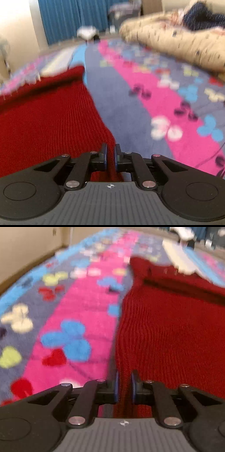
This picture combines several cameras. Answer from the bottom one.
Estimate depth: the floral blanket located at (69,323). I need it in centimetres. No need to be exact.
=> Roughly 25 cm.
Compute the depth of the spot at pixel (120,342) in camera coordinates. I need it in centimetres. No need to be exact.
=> 22 cm or so.
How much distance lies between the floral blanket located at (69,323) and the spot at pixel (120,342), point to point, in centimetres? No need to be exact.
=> They're about 9 cm apart.
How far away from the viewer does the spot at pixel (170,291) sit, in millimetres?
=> Around 381 mm.
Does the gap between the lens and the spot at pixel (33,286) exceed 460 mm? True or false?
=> false
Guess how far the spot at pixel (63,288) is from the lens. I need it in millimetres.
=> Maybe 332 mm.
